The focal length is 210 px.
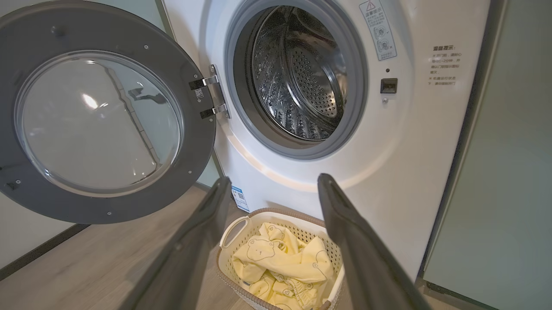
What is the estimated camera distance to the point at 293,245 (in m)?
0.578

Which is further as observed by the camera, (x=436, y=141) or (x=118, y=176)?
(x=118, y=176)

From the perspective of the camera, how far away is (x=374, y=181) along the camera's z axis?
0.401 metres

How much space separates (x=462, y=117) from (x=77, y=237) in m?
1.445

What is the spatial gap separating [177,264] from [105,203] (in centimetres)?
56.6

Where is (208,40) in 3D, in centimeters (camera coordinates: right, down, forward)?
(-15.7, -31.2, 51.0)

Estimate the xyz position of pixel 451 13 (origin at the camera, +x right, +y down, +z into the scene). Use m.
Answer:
(0.200, -0.173, 0.223)

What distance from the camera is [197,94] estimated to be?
0.538 meters

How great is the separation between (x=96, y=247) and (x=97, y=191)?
0.629m

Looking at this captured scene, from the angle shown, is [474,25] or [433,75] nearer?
[474,25]

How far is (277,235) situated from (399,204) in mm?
322

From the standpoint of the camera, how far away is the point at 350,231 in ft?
0.244

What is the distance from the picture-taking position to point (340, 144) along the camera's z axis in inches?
16.93

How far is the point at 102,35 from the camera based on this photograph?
408mm

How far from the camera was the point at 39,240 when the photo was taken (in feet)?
3.029

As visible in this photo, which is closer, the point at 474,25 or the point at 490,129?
the point at 474,25

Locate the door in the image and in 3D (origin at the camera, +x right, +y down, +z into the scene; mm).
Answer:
(202, 142), at (-194, -74, 582)

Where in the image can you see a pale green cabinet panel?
(509,172)

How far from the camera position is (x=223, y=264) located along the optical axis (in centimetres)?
54.0
